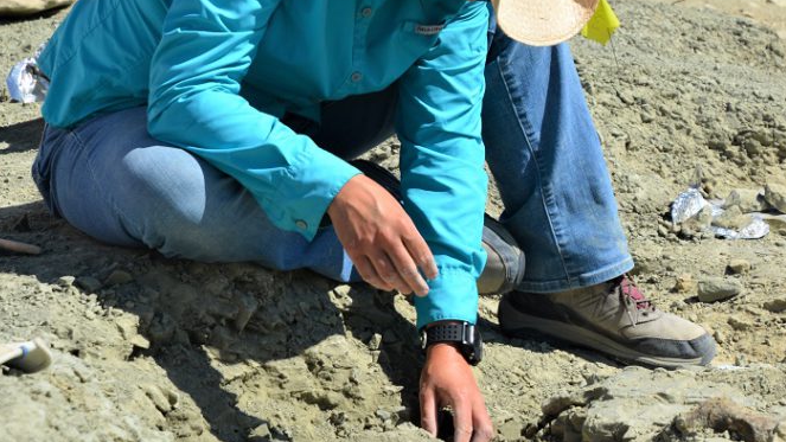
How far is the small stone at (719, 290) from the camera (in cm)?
350.2
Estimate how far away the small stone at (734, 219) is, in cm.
399.0
